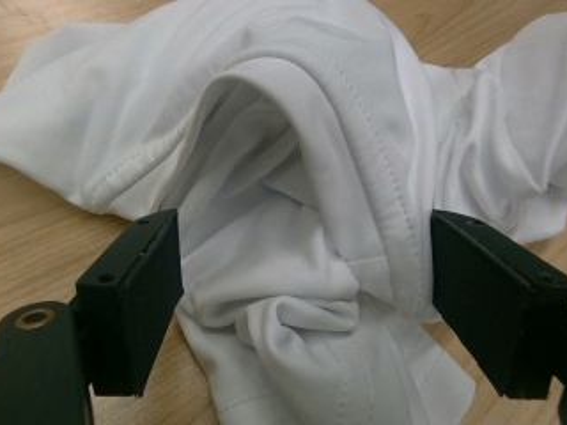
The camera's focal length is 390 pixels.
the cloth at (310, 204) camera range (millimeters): 98
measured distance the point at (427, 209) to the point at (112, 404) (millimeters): 93
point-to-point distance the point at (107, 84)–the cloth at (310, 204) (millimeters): 71
